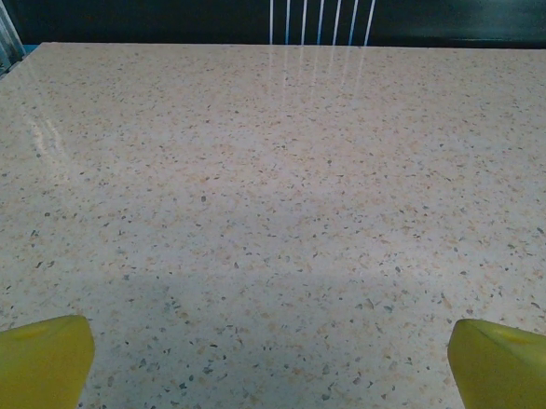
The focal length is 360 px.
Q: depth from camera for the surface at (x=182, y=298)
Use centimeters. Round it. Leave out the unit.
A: 19
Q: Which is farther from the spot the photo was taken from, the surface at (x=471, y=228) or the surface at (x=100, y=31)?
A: surface at (x=100, y=31)
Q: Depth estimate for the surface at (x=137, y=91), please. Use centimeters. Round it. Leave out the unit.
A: 33
